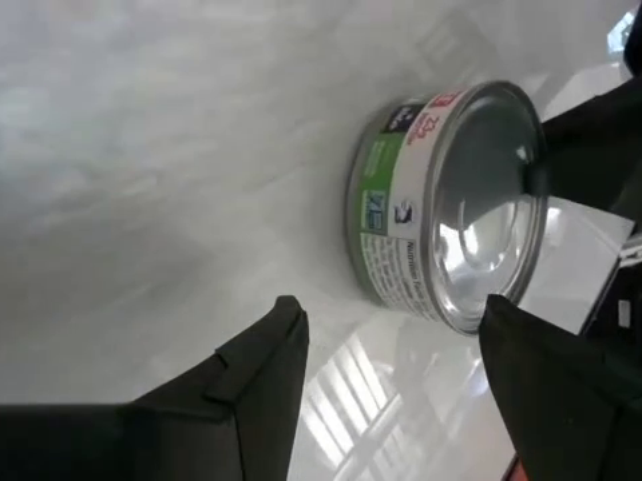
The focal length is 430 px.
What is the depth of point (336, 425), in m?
0.162
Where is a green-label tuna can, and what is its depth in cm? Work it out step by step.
Pixel: (446, 225)
Edge pixels: (446, 92), (446, 322)
Size in the image = 322 − 92 = 230 px
True size ≈ 7.2 cm
Depth = focal length × true size ÷ size in the image = 430 × 7.2 ÷ 230 = 13.5 cm
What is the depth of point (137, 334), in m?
0.104
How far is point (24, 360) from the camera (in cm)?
8.9
